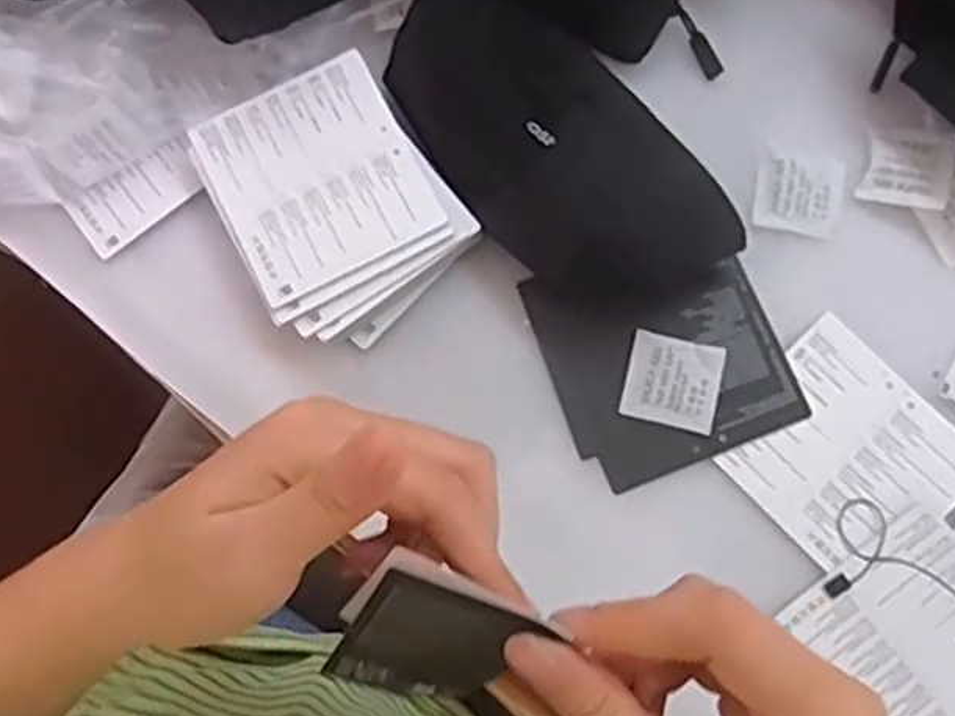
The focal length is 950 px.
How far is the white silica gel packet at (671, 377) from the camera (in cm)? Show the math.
Edges: (625, 372), (720, 393)
True span ≈ 4.4 cm
Apparent span = √((720 - 625)² + (393 - 372)²) = 97 px
Depth = focal length × true span / apparent span = 950 × 4.4 / 97 = 43.1 cm
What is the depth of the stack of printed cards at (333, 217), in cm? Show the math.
Edges: (248, 100), (375, 342)
True span ≈ 12.8 cm
Apparent span = √((375 - 248)² + (342 - 100)²) = 273 px
Depth = focal length × true span / apparent span = 950 × 12.8 / 273 = 44.5 cm
